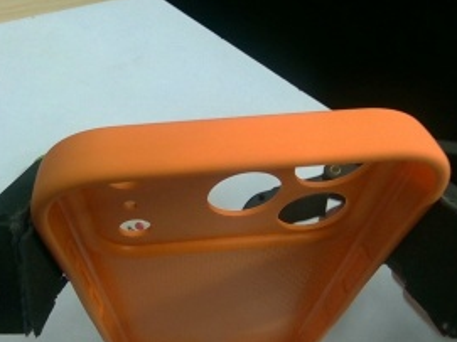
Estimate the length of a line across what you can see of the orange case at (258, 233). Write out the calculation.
Real size ≈ 7.2 cm
Endpoints: (50, 247), (413, 223)
Size in pixels = √((413 − 50)² + (247 − 223)²) = 364 px
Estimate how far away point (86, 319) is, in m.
0.19
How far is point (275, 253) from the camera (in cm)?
8.8
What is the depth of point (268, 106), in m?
0.40
